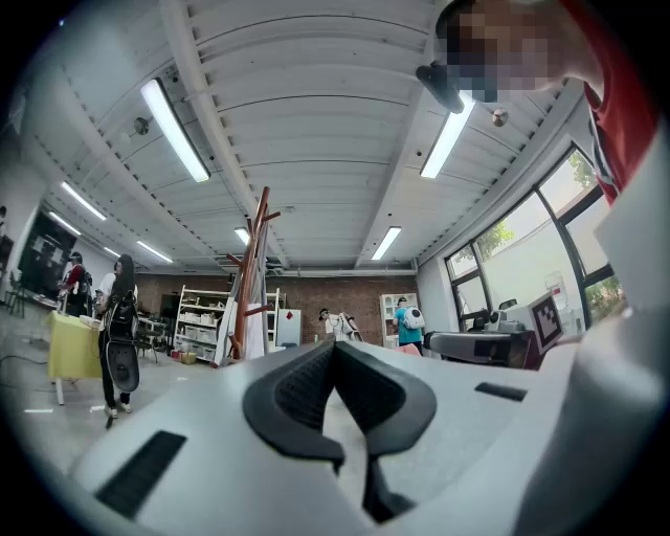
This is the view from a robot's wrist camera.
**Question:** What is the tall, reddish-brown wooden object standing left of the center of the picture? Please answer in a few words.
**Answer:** A wooden coat rack

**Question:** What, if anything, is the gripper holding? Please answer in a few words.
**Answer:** Nothing

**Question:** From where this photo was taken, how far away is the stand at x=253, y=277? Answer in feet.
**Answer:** About 1.9 feet

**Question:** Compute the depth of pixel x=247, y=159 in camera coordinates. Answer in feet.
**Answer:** About 5.0 feet

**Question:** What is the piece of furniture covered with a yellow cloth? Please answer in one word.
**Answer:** Table

